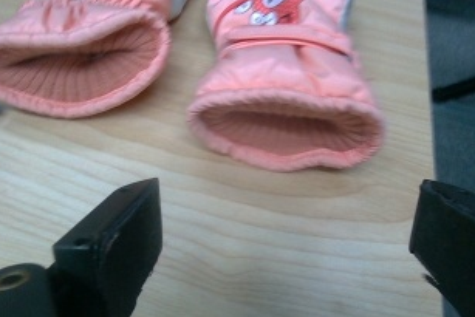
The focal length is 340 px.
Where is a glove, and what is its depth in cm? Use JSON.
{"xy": [291, 126], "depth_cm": 18.0}
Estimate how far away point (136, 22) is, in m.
0.169
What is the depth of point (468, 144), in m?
1.089
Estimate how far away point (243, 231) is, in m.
0.165
